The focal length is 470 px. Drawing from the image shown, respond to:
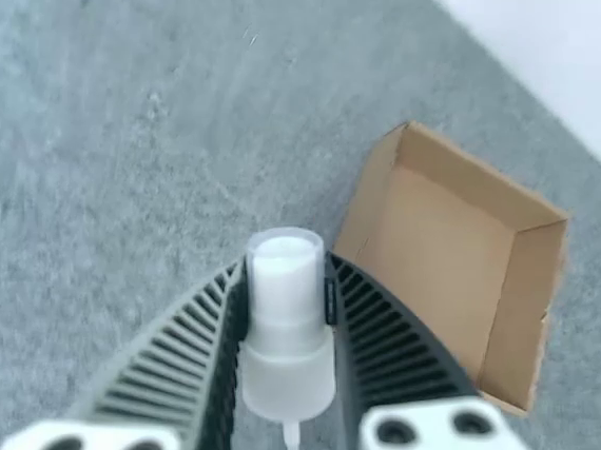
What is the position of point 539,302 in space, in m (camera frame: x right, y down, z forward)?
(0.175, 0.057, 0.345)

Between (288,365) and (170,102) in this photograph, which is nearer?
(288,365)

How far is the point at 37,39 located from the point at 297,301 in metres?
0.258

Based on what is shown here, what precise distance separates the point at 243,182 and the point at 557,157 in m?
0.272

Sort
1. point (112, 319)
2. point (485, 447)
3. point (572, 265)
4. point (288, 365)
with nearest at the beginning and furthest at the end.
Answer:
1. point (485, 447)
2. point (288, 365)
3. point (112, 319)
4. point (572, 265)

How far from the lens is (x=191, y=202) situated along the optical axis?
11.64 inches

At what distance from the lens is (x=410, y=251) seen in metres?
0.348

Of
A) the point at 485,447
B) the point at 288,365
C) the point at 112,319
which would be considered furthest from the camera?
the point at 112,319

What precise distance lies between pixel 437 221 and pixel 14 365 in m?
0.284

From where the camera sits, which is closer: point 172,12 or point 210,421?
point 210,421

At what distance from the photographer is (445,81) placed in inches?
14.53

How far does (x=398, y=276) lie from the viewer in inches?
13.44

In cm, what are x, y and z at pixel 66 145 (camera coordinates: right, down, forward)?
(-13.5, -4.6, 28.1)

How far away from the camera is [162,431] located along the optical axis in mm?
76

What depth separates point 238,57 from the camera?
31.9 centimetres

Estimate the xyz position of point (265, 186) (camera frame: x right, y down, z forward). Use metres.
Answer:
(-0.023, -0.025, 0.311)

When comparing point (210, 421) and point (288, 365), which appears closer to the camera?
point (210, 421)

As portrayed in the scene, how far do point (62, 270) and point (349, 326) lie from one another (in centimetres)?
21.9

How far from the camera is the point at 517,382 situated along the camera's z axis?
328 millimetres

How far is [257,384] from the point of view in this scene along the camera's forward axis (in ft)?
0.432

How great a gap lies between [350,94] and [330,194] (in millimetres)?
77

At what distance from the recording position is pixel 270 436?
29.0 cm

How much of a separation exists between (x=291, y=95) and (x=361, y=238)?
110 mm
